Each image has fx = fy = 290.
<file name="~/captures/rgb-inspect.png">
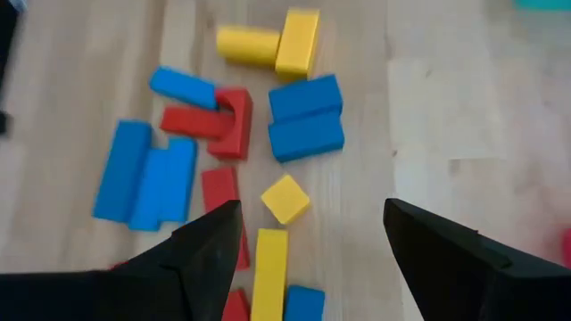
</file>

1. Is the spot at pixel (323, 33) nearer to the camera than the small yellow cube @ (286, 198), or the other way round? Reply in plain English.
The small yellow cube @ (286, 198) is closer to the camera.
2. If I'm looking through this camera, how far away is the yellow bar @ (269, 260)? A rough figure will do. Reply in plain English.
It's roughly 24 cm from the lens.
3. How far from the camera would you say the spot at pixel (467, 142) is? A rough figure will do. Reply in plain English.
Maybe 25 cm.
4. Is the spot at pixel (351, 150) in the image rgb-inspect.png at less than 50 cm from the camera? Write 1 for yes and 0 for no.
1
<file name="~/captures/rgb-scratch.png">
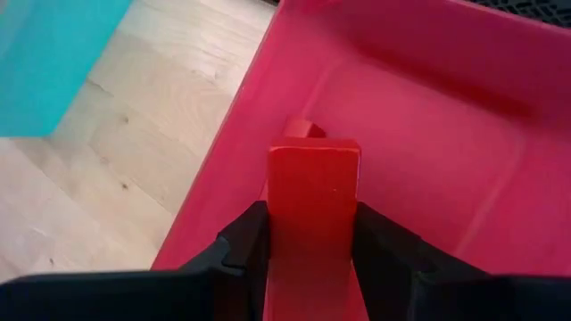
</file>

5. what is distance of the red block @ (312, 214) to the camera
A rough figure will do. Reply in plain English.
Its depth is about 9 cm.
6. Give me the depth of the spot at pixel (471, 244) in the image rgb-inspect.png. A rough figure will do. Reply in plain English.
Its depth is about 7 cm.
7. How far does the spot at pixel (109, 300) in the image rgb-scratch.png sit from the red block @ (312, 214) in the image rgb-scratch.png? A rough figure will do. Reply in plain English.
The distance is about 7 cm.
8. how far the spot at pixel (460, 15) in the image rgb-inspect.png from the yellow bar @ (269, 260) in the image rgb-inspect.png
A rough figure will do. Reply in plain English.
I get 29 cm.
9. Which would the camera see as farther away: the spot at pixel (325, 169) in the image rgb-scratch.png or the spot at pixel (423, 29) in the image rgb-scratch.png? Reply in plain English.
The farther one is the spot at pixel (423, 29) in the image rgb-scratch.png.
